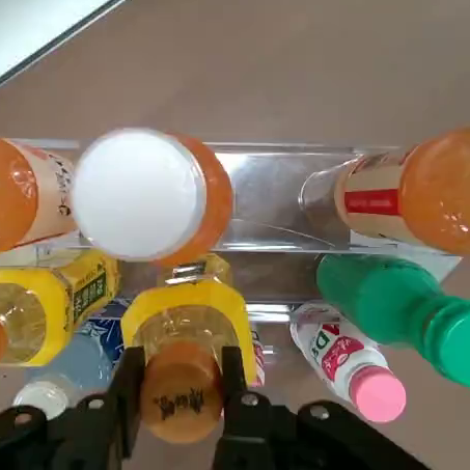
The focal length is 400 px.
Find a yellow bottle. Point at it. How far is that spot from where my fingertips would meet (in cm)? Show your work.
Where the fingertips would meet: pixel (185, 363), depth ≈ 15.6 cm
Yellow bottle: pixel (25, 311), depth ≈ 22.3 cm
Forward = object depth − fingertip depth = 22.3 − 15.6 = 6.7 cm
Right of the fingertips ≈ -9.3 cm
Down from the fingertips ≈ -0.5 cm
Straight-line distance = √(forward² + right² + down²) = √(6.7² + (-9.3)² + (-0.5)²) = 11.5 cm
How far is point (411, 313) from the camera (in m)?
0.249
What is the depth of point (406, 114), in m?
0.494
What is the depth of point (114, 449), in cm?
10.1
